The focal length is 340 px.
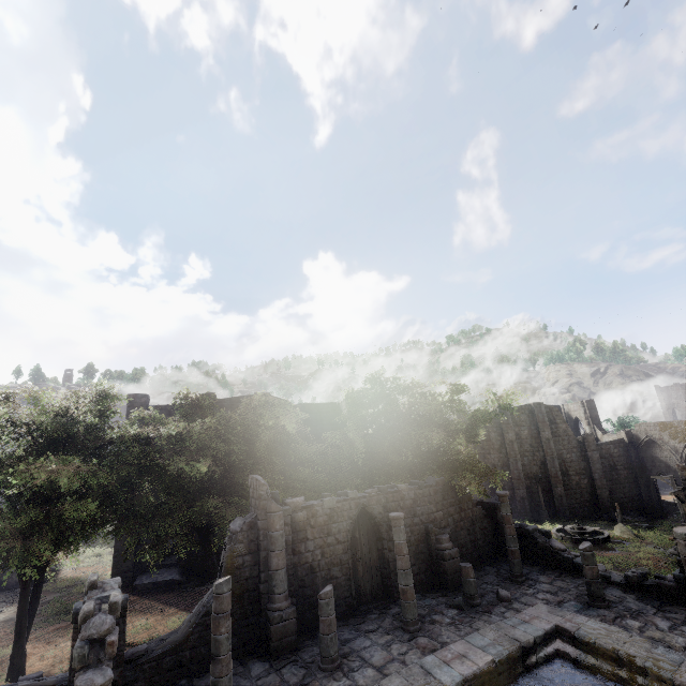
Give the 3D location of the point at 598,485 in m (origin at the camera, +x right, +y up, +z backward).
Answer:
(28.37, -15.76, -38.06)

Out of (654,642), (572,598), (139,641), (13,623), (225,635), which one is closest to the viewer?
(225,635)

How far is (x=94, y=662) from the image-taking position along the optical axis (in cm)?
684

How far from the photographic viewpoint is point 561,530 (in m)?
30.1

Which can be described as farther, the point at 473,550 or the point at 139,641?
the point at 473,550

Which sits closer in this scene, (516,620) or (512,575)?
(516,620)

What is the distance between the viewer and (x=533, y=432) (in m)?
39.7

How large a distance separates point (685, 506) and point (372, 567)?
2000cm

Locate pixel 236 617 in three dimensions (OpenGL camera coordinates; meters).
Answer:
(-3.85, -9.93, -12.38)

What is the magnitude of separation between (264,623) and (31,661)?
10547 millimetres

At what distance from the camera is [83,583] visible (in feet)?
76.2

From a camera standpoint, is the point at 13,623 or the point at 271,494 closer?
the point at 271,494

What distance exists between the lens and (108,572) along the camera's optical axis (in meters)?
24.5

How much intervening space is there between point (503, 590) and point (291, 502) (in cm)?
1014

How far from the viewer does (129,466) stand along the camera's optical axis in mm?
14977

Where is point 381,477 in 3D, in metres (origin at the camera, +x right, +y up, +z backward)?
(2.46, -8.69, -22.16)

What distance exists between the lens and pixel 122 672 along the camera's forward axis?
10.3 meters

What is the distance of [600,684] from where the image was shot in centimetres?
1008

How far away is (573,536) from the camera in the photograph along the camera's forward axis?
28203mm

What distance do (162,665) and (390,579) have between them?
9263 millimetres

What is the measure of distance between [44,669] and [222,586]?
418 inches

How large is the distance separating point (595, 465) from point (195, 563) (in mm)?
41451

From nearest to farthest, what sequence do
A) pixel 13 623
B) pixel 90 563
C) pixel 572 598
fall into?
pixel 572 598
pixel 13 623
pixel 90 563
